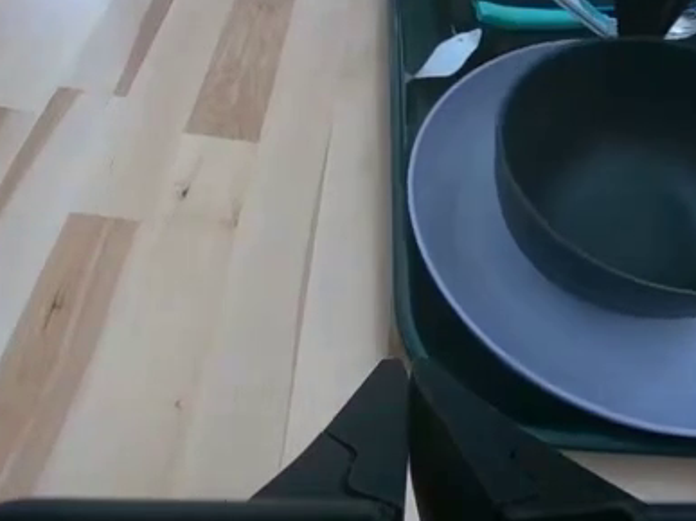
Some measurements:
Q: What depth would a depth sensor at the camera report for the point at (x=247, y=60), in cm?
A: Roughly 41.4 cm from the viewpoint.
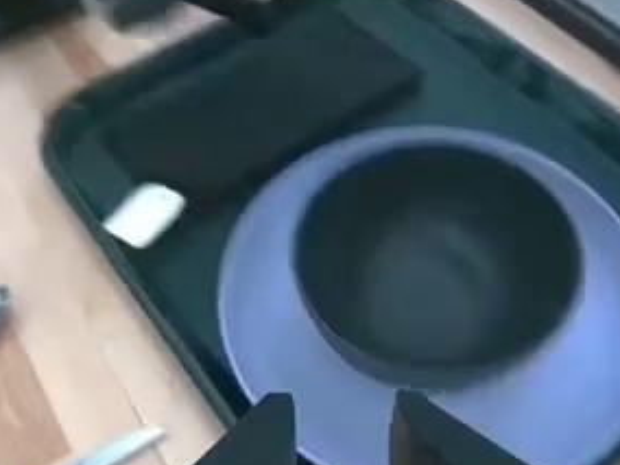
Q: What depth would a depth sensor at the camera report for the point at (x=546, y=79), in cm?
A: Roughly 54.8 cm from the viewpoint.
